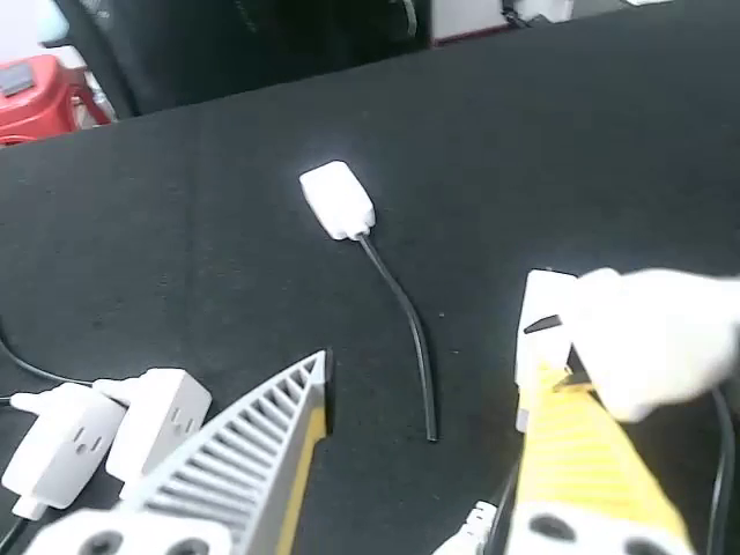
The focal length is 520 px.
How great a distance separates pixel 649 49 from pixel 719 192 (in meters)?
0.163

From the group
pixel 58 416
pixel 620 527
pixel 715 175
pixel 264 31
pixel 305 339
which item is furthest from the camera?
pixel 264 31

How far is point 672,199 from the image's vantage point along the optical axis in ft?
1.014

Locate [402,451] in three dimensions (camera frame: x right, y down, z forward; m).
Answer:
(0.020, 0.081, 0.235)

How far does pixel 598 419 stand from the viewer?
97mm

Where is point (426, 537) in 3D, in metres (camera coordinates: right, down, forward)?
(0.028, 0.107, 0.212)

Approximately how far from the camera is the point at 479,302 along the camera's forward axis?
28.1 cm

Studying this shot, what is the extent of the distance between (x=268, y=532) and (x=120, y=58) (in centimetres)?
72.1

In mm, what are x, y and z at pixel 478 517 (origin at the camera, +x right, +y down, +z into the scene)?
(48, 98, 210)

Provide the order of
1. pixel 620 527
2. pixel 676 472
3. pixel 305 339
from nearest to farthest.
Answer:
pixel 620 527
pixel 676 472
pixel 305 339

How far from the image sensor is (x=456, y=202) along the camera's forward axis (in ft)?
1.087

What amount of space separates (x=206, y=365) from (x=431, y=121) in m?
0.236

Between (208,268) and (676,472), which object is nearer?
(676,472)

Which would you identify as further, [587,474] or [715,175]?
[715,175]

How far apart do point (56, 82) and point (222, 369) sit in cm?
89.7

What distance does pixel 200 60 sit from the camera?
0.668 metres

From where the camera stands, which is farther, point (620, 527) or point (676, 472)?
point (676, 472)

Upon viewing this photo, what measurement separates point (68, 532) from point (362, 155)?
32.9cm

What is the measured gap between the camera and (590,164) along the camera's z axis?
337mm

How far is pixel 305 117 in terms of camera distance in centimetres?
41.4

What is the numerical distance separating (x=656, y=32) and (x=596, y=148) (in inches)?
6.26

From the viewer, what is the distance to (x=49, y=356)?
11.63 inches

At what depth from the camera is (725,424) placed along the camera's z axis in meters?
0.224
